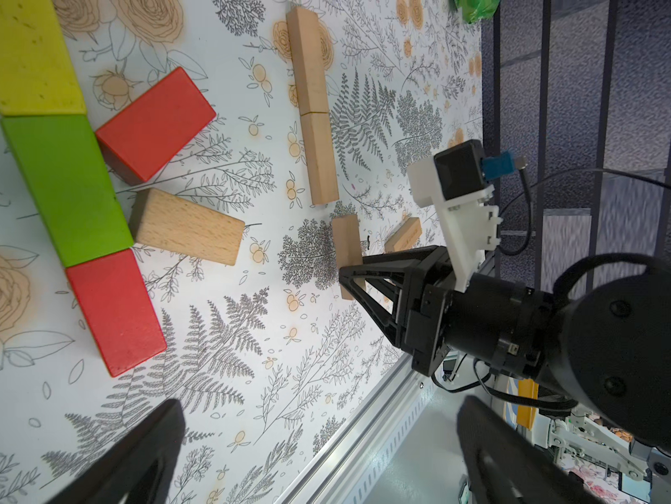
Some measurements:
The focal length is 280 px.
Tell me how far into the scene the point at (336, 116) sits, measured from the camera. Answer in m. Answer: 0.288 metres.
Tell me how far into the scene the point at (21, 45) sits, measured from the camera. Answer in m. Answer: 0.104 metres.
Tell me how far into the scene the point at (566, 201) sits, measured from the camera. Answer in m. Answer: 0.641 metres.
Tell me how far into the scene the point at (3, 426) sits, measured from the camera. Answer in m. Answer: 0.127 metres.
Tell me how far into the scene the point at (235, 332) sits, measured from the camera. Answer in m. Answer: 0.218 metres.
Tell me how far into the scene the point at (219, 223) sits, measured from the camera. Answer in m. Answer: 0.173 metres.
